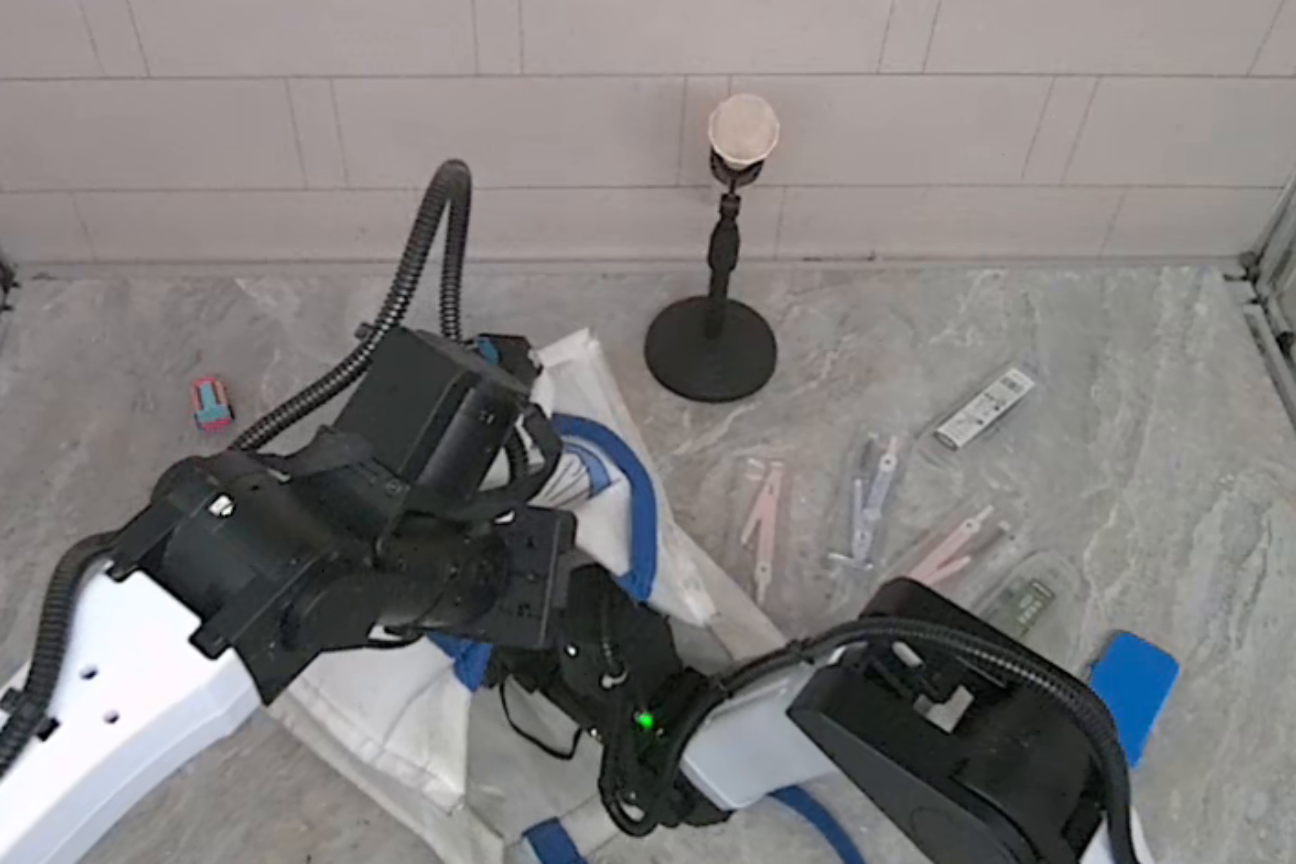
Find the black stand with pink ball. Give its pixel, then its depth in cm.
(716, 345), 115.2 cm
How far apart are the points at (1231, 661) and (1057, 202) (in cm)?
43.4
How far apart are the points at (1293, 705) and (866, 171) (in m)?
0.534
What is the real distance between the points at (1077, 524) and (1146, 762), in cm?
19.6
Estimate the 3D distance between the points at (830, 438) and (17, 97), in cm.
73.2
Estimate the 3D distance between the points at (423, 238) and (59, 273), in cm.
78.9
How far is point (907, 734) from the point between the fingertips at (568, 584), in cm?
20.4
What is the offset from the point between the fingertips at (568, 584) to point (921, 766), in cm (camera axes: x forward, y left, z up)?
-13.9, -15.5, -5.8
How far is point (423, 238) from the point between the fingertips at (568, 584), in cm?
25.1
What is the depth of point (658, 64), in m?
1.107
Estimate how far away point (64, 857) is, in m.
0.450
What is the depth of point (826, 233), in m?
1.242
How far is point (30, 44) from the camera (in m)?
1.081
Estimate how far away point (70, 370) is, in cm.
114.6
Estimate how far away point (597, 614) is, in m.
0.781
